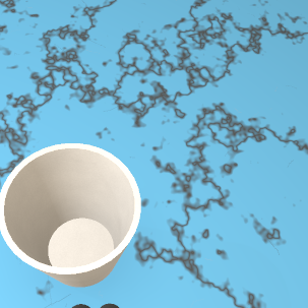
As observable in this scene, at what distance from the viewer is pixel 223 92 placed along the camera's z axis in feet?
1.109

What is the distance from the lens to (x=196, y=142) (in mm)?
313

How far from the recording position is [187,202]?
288mm

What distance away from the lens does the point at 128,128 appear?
31.4 centimetres

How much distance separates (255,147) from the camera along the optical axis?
315 millimetres

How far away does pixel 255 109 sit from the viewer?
1.092ft

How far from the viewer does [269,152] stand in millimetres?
314

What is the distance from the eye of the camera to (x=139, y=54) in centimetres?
35.0
